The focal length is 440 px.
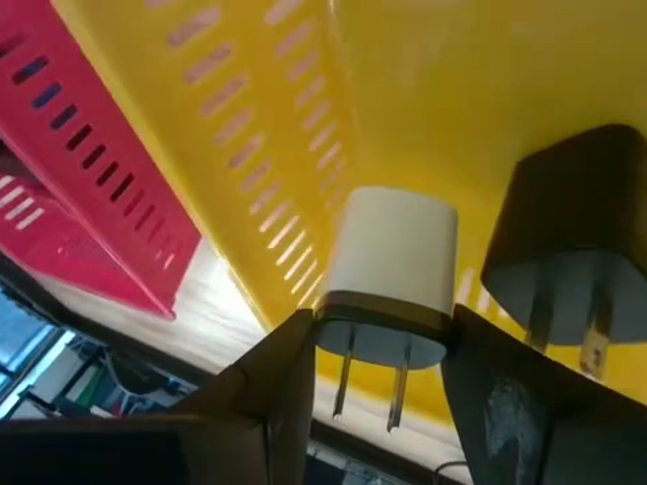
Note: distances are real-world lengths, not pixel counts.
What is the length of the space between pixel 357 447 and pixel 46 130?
0.404m

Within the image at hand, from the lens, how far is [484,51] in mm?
102

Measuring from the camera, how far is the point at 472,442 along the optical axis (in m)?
0.082

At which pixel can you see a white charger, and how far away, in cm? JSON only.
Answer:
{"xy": [388, 270], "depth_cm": 8.9}

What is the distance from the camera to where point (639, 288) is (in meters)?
0.081

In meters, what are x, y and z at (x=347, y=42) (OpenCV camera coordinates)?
(0.006, -0.054, 0.117)

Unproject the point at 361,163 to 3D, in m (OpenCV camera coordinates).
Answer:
(0.013, -0.026, 0.143)

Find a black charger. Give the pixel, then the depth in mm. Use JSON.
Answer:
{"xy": [588, 249], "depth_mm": 81}

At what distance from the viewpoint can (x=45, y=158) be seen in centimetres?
12.2

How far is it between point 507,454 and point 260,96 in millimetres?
87

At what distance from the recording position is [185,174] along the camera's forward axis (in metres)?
0.090

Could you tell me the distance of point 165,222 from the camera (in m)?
0.159

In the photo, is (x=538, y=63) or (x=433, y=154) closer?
(x=538, y=63)

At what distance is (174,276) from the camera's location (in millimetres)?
169

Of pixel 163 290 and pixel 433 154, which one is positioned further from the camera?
pixel 163 290

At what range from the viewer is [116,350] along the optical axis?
1.861ft

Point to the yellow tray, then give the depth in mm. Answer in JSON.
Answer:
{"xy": [473, 93], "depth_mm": 111}

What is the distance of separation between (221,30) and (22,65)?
63 mm

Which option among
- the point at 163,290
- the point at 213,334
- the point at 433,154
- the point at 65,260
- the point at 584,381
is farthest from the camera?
the point at 213,334

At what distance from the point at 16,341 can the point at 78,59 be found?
11.189ft
